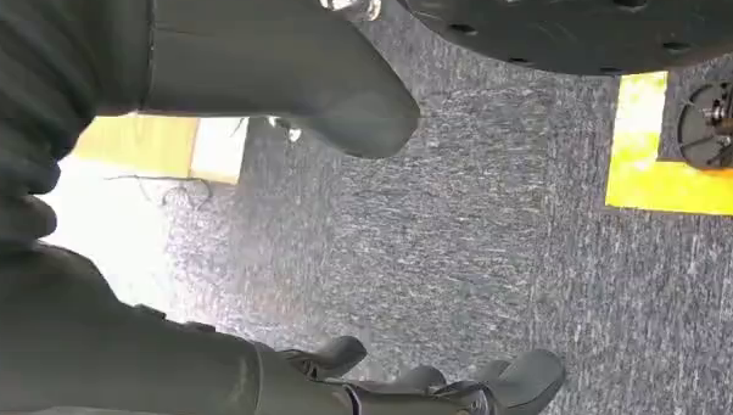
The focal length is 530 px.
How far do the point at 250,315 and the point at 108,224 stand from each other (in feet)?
3.511

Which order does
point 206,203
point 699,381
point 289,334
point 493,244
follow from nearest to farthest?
point 699,381 → point 493,244 → point 289,334 → point 206,203

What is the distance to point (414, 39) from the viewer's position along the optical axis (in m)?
0.940

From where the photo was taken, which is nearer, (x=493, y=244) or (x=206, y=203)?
(x=493, y=244)

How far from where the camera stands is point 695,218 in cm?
55.1

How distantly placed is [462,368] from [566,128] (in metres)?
0.380

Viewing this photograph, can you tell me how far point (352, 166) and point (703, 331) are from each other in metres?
0.674

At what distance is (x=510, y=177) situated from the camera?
75.0cm

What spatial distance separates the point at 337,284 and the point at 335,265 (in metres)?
0.037

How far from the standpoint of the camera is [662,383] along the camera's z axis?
0.554 m

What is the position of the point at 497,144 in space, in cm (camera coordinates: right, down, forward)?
(19.5, -9.4, 77.5)

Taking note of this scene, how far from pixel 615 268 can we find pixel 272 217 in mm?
815

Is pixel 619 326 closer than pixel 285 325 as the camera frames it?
Yes

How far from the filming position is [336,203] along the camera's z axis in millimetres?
1064

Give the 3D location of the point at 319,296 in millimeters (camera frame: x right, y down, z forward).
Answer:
(-92, 180, 1070)

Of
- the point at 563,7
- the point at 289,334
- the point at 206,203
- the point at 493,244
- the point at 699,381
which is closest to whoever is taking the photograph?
the point at 563,7

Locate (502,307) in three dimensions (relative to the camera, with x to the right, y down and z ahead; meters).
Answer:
(0.195, 0.143, 0.733)

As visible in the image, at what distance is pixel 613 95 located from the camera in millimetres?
647

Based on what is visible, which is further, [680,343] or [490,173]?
[490,173]

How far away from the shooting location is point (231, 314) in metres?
1.334

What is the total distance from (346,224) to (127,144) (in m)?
0.598

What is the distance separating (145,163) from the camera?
1.314 meters

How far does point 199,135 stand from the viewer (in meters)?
1.351
